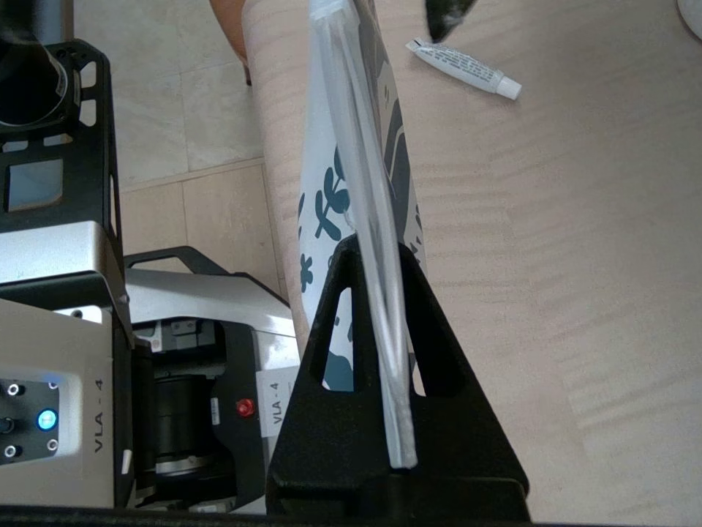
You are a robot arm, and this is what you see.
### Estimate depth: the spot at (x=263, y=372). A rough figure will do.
Approximately 80 cm

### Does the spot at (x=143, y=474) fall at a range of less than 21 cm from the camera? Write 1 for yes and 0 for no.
0

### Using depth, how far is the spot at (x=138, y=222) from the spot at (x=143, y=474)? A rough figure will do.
Approximately 93 cm

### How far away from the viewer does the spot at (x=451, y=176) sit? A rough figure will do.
Approximately 28 cm

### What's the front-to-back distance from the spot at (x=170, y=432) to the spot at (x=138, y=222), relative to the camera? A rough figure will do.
Approximately 56 cm

